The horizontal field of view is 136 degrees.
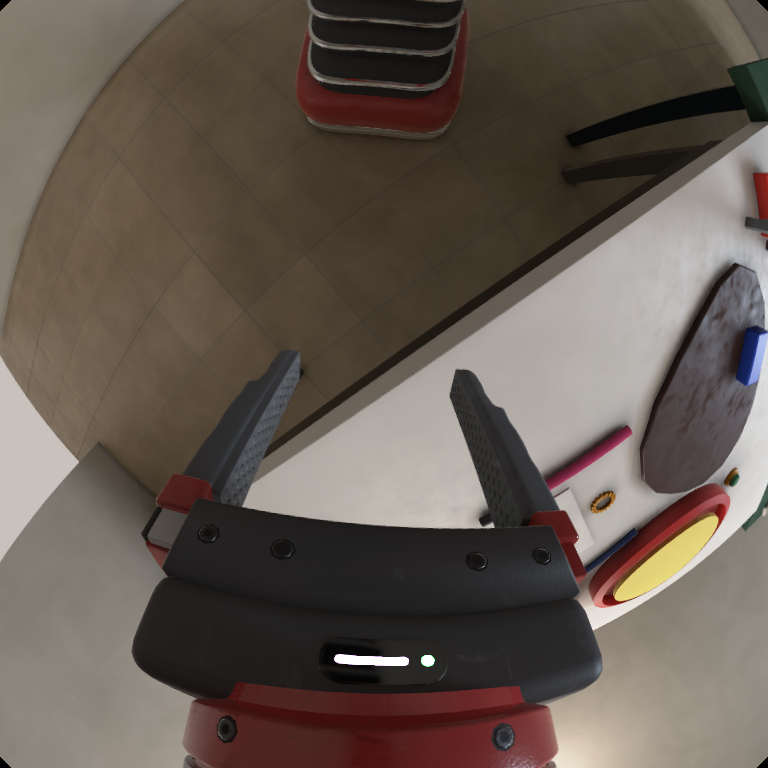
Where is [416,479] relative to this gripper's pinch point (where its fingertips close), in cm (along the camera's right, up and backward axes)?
(4.3, -12.0, -20.5)

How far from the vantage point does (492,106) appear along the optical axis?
732mm

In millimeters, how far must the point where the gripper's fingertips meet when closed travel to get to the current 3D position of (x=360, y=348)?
969

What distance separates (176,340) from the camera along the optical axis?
1.101 meters

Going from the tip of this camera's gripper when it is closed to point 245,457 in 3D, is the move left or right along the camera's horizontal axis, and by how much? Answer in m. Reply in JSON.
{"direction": "left", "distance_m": 0.038}

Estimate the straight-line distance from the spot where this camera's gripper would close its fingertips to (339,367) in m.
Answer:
1.005

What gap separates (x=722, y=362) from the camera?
28.5 cm

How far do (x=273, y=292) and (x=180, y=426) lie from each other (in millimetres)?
809

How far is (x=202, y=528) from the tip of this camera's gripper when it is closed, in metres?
0.125

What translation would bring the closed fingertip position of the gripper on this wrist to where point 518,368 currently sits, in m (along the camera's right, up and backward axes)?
(0.140, 0.010, -0.139)

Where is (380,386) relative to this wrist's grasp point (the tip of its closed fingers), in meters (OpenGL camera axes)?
(0.000, -0.008, -0.174)

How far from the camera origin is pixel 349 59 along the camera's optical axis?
1.556ft

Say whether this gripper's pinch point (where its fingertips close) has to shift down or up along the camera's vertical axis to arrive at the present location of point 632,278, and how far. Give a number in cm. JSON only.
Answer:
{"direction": "up", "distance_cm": 10.7}

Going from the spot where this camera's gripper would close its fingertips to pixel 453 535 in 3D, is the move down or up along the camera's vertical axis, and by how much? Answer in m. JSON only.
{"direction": "down", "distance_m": 0.036}

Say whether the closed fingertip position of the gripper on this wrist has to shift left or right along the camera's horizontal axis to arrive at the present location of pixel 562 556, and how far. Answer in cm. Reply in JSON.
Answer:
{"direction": "right", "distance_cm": 4.2}

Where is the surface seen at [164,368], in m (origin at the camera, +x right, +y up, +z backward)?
(-0.936, 0.066, -1.155)

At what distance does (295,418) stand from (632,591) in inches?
50.88

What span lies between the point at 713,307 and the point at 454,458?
405 mm

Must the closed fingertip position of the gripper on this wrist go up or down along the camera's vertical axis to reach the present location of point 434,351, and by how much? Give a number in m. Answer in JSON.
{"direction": "up", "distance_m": 0.027}

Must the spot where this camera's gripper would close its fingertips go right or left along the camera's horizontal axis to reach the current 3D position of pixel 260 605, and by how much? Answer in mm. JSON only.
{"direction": "left", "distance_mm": 16}
